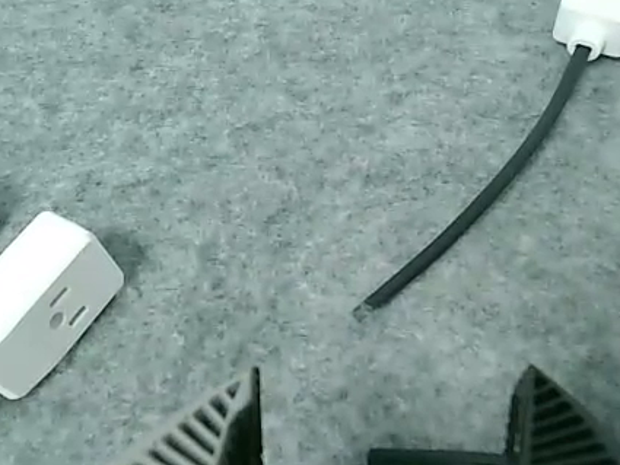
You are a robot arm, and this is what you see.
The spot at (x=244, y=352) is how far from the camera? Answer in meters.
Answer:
0.198
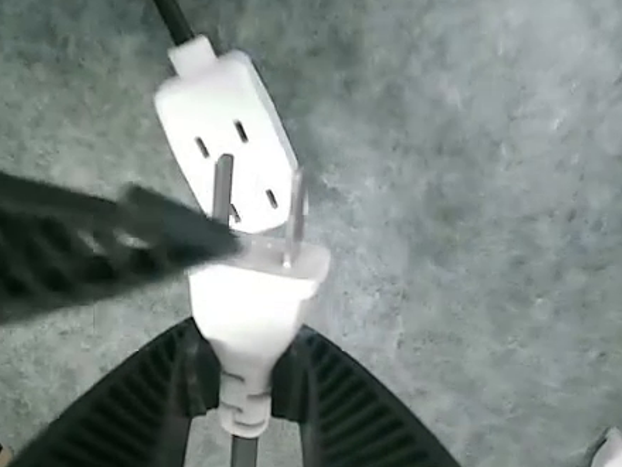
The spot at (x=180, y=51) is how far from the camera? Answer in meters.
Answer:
0.183
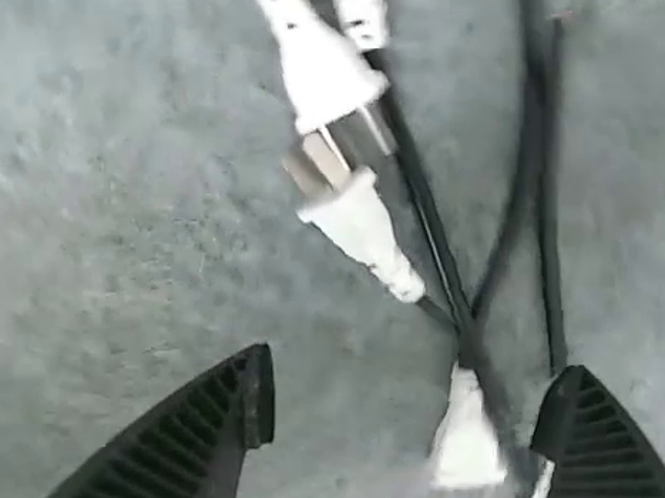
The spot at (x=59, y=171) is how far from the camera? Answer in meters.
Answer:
0.176
